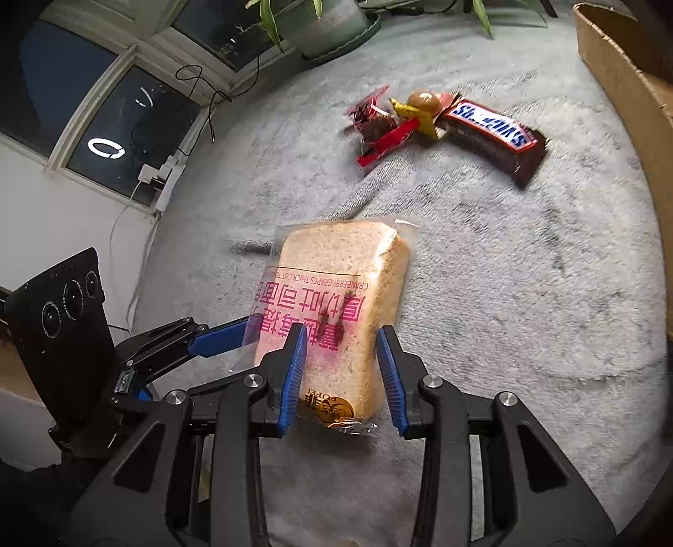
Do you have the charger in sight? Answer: yes
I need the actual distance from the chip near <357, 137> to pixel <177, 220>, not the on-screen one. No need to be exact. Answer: I don't see a chip.
